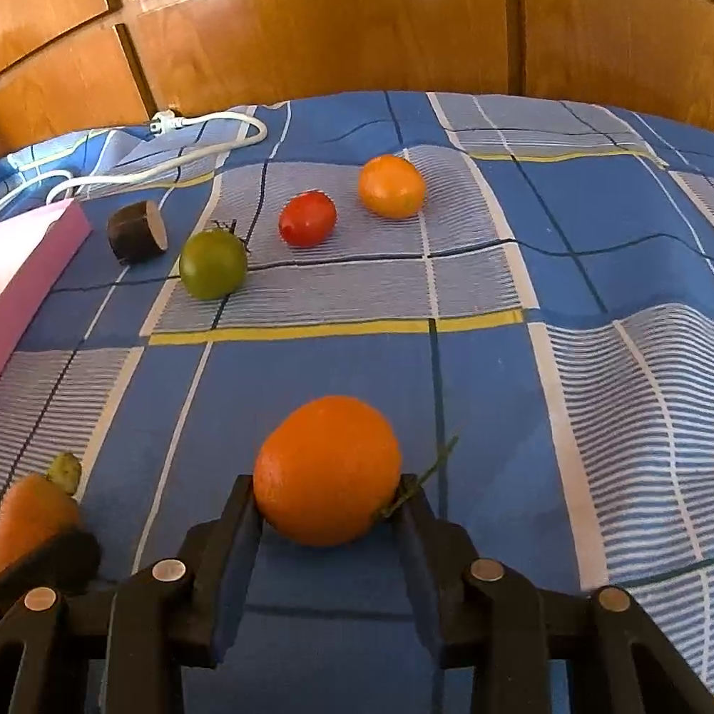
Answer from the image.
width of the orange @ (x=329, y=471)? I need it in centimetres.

3.9 centimetres

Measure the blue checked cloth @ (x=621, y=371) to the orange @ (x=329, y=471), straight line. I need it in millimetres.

114 millimetres

